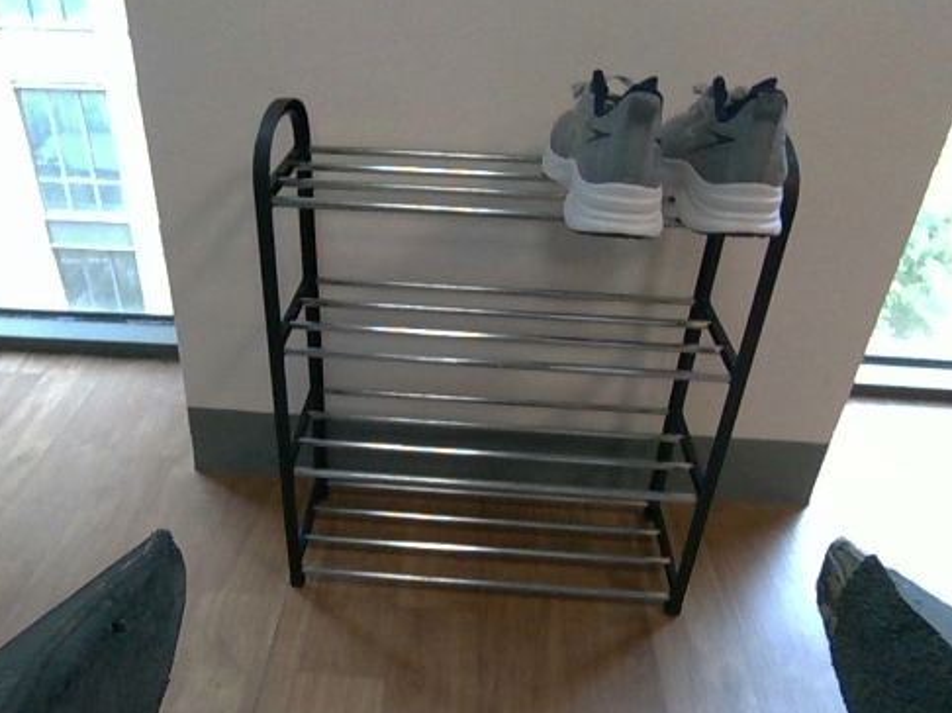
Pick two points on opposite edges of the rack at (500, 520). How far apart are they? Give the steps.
Real size ~ 49.4 cm
Edge pixels: (269, 339), (747, 381)
Size in the image = sqrt((747 - 269)**2 + (381 - 339)**2) = 480 px
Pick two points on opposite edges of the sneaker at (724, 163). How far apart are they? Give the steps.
Real size ~ 12.3 cm
Edge pixels: (724, 81), (724, 232)
Size in the image = 232 - 81 = 151 px
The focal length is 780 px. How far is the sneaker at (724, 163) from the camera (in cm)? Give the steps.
Distance = focal length * real size / size in the image = 780 * 12.3 / 151 = 63.5 cm
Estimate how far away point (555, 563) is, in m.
0.97
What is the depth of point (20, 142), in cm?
139.2
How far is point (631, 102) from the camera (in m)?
0.60
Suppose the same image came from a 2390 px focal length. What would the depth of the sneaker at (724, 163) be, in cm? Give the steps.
Distance = focal length * real size / size in the image = 2390 * 12.3 / 151 = 194.7 cm
